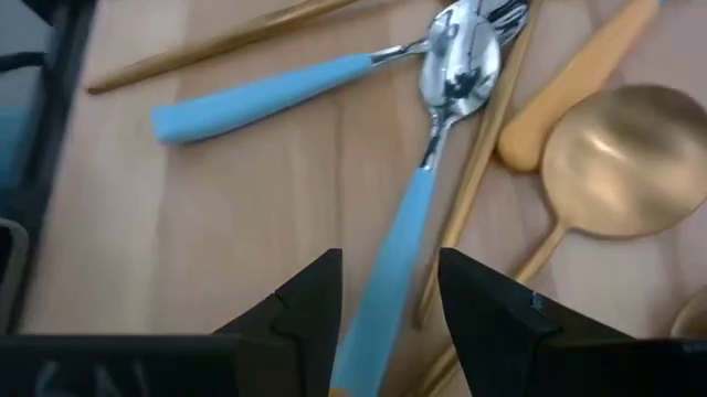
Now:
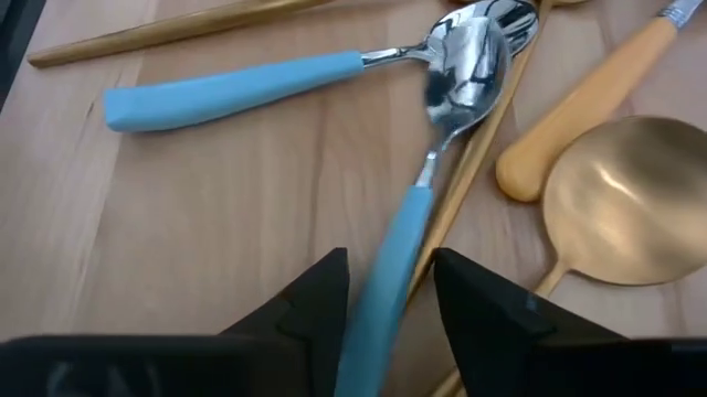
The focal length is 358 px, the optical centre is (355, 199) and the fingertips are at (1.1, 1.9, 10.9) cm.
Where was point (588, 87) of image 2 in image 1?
[579, 64]
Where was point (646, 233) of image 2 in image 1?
[637, 189]
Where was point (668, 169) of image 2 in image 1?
[652, 131]
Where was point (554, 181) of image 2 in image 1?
[550, 151]
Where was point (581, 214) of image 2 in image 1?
[577, 178]
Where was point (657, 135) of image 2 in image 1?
[641, 101]
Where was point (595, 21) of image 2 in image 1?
[584, 2]
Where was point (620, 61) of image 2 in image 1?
[605, 37]
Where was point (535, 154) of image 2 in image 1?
[533, 128]
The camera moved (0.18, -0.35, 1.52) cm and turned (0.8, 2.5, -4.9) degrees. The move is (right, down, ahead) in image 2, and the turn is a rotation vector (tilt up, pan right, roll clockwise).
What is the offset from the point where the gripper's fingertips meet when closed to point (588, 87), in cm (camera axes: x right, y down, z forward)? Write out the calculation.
Same point in image 1: (579, 64)
Lens distortion: small
Without the rotation = (579, 64) rotated by (-0.8, -2.5, 4.9) degrees = (567, 91)
Shift in x = 567 - 588 = -21 px
Pixels from centre = 567 - 355 = 212 px
Depth = (focal length × move right - pixels from centre × move ahead) / shift = (358 × 0.18 - 212 × 1.52) / (-21) = (64.44 - 322.24) / (-21) = -257.8 / (-21) = 12.3 cm
Right of the camera = (x - centre x) × depth / focal length = (588 - 355) × 12.3 / 358 = 8.0 cm
Down from the camera = (y - centre y) × depth / focal length = (87 - 199) × 12.3 / 358 = -3.8 cm
Offset = (right, down, depth) - fingertips = (8.0, -3.8, 12.3) - (1.1, 1.9, 10.9) = (6.9, -5.7, 1.4) cm
Between the fingers? no
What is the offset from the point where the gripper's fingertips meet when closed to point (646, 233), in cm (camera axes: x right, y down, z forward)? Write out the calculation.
Same point in image 1: (637, 189)
Lens distortion: small
Without the rotation = (637, 189) rotated by (-0.8, -2.5, 4.9) degrees = (612, 217)
Shift in x = 612 - 646 = -34 px
Pixels from centre = 612 - 355 = 257 px
Depth = (focal length × move right - pixels from centre × move ahead) / shift = (358 × 0.18 - 257 × 1.52) / (-34) = (64.44 - 390.64) / (-34) = -326.2 / (-34) = 9.6 cm
Right of the camera = (x - centre x) × depth / focal length = (646 - 355) × 9.6 / 358 = 7.8 cm
Down from the camera = (y - centre y) × depth / focal length = (233 - 199) × 9.6 / 358 = 0.9 cm
Offset = (right, down, depth) - fingertips = (7.8, 0.9, 9.6) - (1.1, 1.9, 10.9) = (6.7, -1.0, -1.3) cm
Between the fingers? no
